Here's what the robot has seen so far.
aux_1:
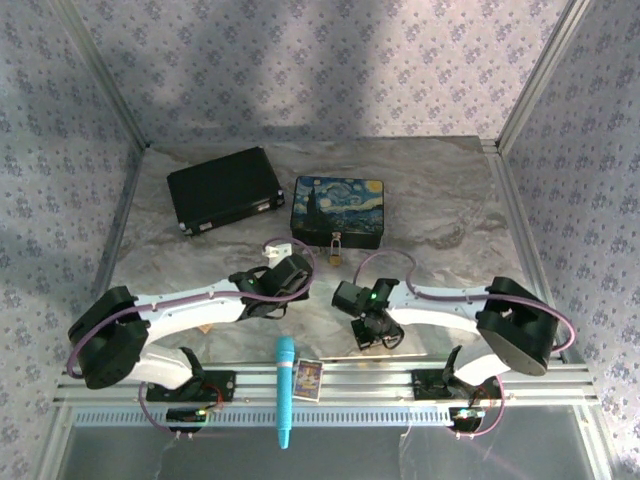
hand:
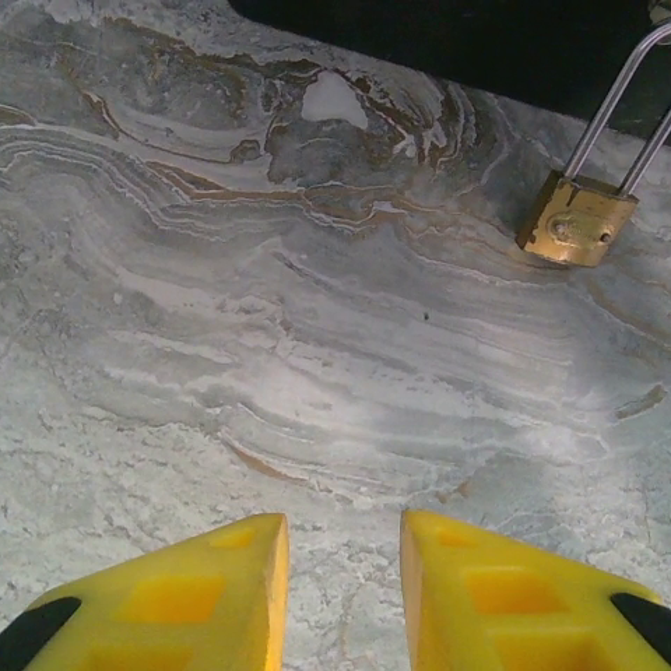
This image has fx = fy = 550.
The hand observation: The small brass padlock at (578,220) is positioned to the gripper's right.
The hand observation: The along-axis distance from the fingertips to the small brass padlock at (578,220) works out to 102 millimetres.
